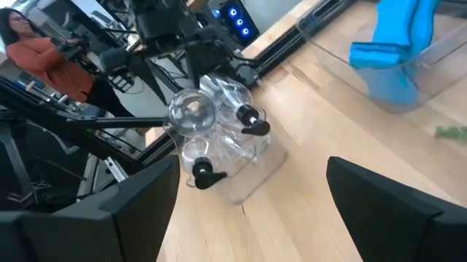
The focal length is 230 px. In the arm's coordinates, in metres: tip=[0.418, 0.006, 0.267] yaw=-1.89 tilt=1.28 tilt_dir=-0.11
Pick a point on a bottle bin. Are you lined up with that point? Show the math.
Bottle bin: at (227, 157)
Spot straight below the gripper: below the picture
Error right in the picture ≈ -0.141 m
Error up in the picture ≈ 0.208 m
Picture right, in the arm's axes = (cos(yaw), sin(yaw)) = (cos(-1.89), sin(-1.89)) = (-0.314, -0.949)
Picture up, in the arm's axes = (-sin(yaw), cos(yaw)) = (0.949, -0.314)
Move = error right × picture right + error up × picture up = -0.141 × (-0.314, -0.949) + 0.208 × (0.949, -0.314) = (0.242, 0.068) m
New position = tip + move = (0.418, 0.006) + (0.242, 0.068) = (0.660, 0.074) m
Distance to move = √(0.242² + 0.068²) = 0.251 m
Lined up (within 0.02 m)? 0.251 ≥ 0.02, so no
